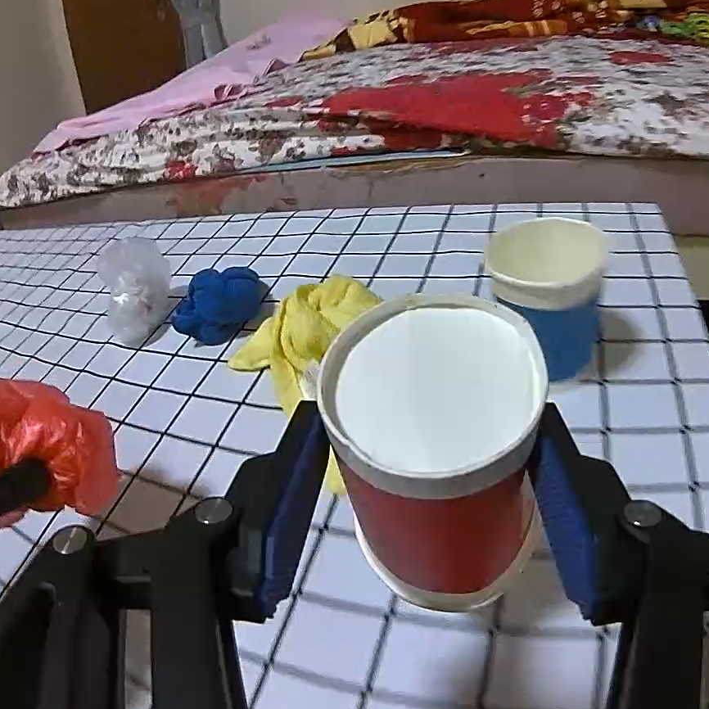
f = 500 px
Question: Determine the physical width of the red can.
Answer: 4.1cm.

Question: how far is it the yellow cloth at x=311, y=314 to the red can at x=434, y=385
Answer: 19.6cm.

